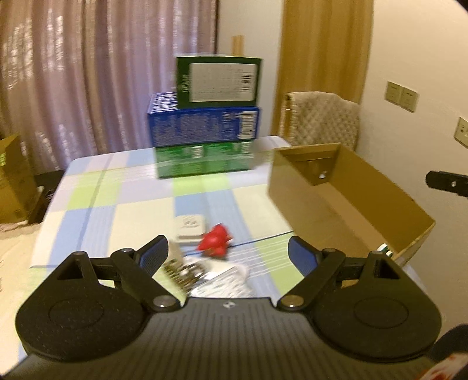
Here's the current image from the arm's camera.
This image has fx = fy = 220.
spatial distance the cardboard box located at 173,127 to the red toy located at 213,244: 29.2 cm
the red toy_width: 4.6 cm
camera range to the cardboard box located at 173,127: 49.6 cm
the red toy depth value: 37.0 cm
